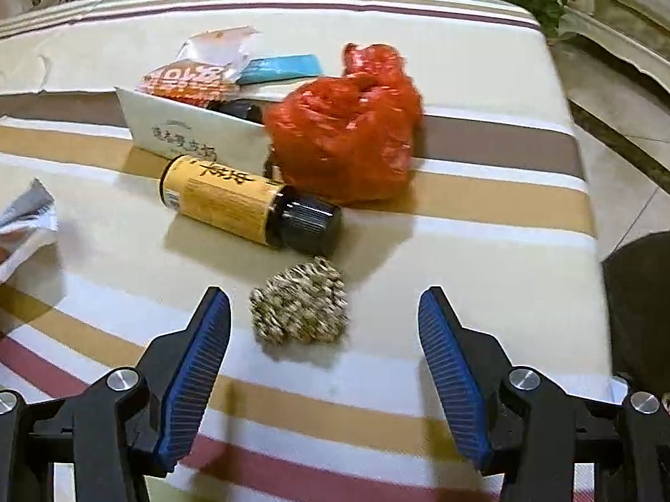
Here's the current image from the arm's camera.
Grasp planning: width of the small metallic scouring ball?
3.2 cm

Which is at less depth: the orange snack packet or the black cap?
The black cap

Determine whether the red plastic bag or the white carton is closer to the camera.
The red plastic bag

